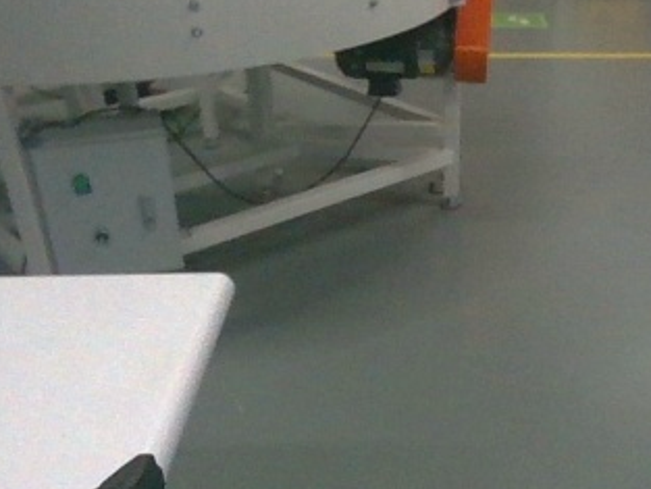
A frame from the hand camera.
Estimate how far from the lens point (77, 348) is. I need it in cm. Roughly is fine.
Maybe 58 cm.
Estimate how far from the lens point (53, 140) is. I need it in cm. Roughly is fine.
Maybe 171 cm.
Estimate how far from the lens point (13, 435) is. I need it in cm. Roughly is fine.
Maybe 51 cm.
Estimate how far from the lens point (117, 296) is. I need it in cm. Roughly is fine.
Maybe 64 cm.
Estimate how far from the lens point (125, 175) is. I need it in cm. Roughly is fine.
Maybe 176 cm.
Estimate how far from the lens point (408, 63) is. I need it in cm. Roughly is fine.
Maybe 212 cm.
